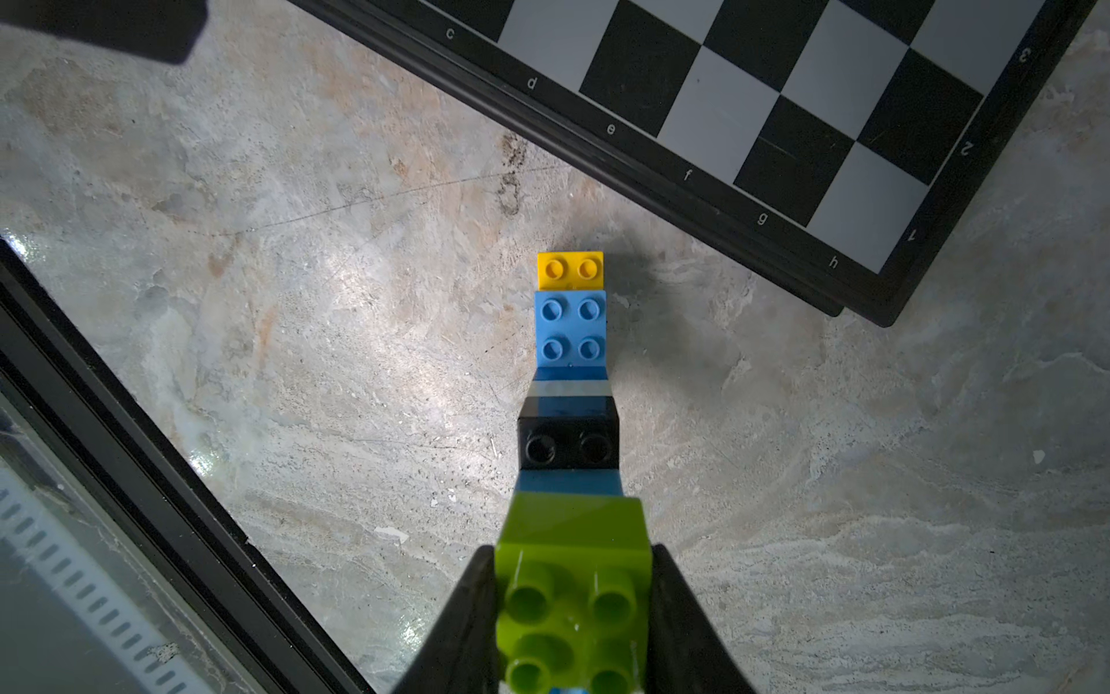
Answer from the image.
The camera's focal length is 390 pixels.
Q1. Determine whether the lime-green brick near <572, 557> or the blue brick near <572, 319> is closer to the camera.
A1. the lime-green brick

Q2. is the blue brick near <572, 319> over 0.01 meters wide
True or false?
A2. true

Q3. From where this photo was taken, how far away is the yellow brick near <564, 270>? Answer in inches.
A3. 7.0 inches

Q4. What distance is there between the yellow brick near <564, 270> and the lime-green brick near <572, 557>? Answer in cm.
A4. 12.2 centimeters

